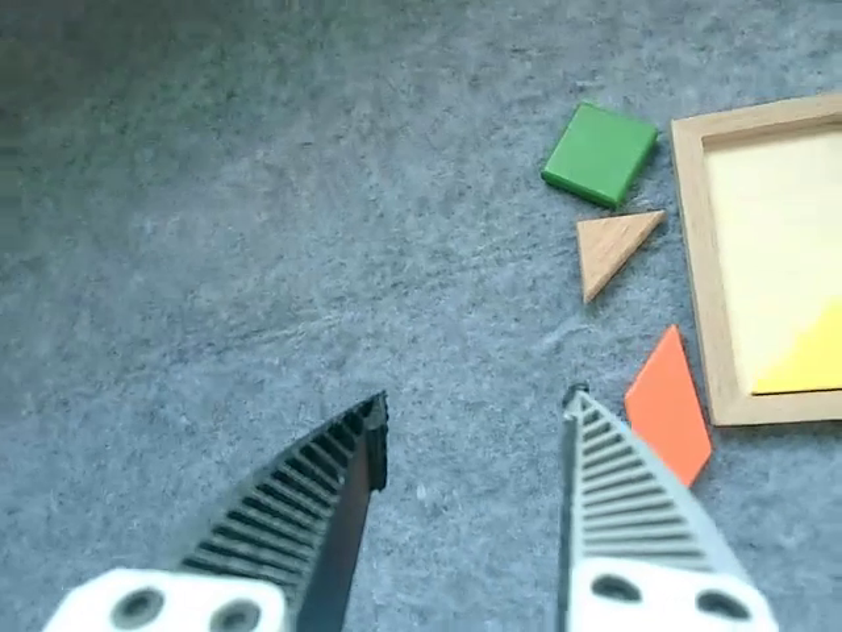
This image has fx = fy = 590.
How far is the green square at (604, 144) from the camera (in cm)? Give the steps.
True span ~ 3.7 cm
Edges: (578, 193), (621, 115)
Span in pixels = sqrt((621 - 578)**2 + (193 - 115)**2) = 89 px
Depth = focal length * true span / span in pixels = 590 * 3.7 / 89 = 24.5 cm
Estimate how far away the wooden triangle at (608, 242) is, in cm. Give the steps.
True span ~ 2.3 cm
Edges: (584, 221), (627, 259)
Span in pixels = sqrt((627 - 584)**2 + (259 - 221)**2) = 57 px
Depth = focal length * true span / span in pixels = 590 * 2.3 / 57 = 23.8 cm
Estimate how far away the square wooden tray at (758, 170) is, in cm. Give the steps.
True span ~ 12.0 cm
Edges: (756, 106), (775, 421)
Span in pixels = sqrt((775 - 756)**2 + (421 - 106)**2) = 316 px
Depth = focal length * true span / span in pixels = 590 * 12.0 / 316 = 22.4 cm
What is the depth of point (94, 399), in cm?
31.1
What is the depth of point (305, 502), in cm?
9.5
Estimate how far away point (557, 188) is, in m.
0.257
